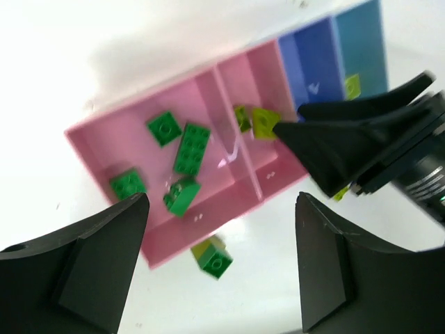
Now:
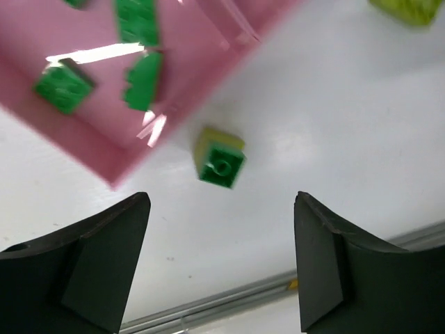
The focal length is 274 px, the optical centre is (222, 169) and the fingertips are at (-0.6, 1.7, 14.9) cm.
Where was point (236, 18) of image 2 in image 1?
[256, 185]
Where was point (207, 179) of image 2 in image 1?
[205, 270]
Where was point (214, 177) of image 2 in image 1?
[210, 270]
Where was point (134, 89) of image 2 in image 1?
[176, 201]
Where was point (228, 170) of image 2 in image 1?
[219, 267]
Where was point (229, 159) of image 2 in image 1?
[222, 260]
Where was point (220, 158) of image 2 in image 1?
[218, 258]
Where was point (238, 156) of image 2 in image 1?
[229, 259]
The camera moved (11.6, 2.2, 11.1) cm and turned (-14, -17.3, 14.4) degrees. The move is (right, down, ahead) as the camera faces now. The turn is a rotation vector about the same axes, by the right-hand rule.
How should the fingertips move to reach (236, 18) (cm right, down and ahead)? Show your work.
In image 1: (256, 185)
Lens distortion: small
With the camera's turn undone = (256, 185) rotated by (14, 17.3, -14.4) degrees = (342, 95)
Parallax in x = 342 − 236 = 106 px
Pixels from centre = 342 − 222 = 120 px
Depth = (focal length × move right − pixels from centre × move ahead) / parallax = (274 × 11.6 − 120 × 11.1) / 106 = (3178.4 − 1332) / 106 = 1846.4 / 106 = 17.4 cm
Right of the camera = (x − centre x) × depth / focal length = (236 − 222) × 17.4 / 274 = 0.9 cm
Down from the camera = (y − centre y) × depth / focal length = (18 − 169) × 17.4 / 274 = -9.6 cm
Offset = (right, down, depth) − fingertips = (0.9, -9.6, 17.4) − (-0.6, 1.7, 14.9) = (1.5, -11.3, 2.5) cm
Between the fingers? no
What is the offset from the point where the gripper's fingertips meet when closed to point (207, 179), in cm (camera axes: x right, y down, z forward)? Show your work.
In image 1: (205, 270)
Lens distortion: small
With the camera's turn undone = (205, 270) rotated by (14, 17.3, -14.4) degrees = (304, 192)
Parallax in x = 304 − 207 = 97 px
Pixels from centre = 304 − 222 = 82 px
Depth = (focal length × move right − pixels from centre × move ahead) / parallax = (274 × 11.6 − 82 × 11.1) / 97 = (3178.4 − 910.2) / 97 = 2268.2 / 97 = 23.4 cm
Right of the camera = (x − centre x) × depth / focal length = (207 − 222) × 23.4 / 274 = -1.3 cm
Down from the camera = (y − centre y) × depth / focal length = (179 − 169) × 23.4 / 274 = 0.9 cm
Offset = (right, down, depth) − fingertips = (-1.3, 0.9, 23.4) − (-0.6, 1.7, 14.9) = (-0.7, -0.8, 8.5) cm
Between the fingers? no
